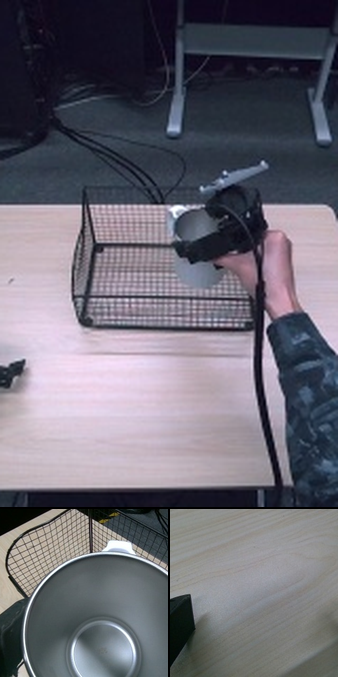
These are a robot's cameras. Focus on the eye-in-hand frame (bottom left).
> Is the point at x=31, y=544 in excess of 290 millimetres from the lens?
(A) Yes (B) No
(A)
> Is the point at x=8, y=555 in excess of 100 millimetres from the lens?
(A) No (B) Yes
(B)
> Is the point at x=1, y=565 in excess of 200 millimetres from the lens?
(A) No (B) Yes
(B)
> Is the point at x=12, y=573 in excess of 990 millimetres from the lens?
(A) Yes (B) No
(B)
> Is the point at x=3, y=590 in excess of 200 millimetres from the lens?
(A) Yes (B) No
(A)
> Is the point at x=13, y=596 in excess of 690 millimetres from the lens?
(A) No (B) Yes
(A)
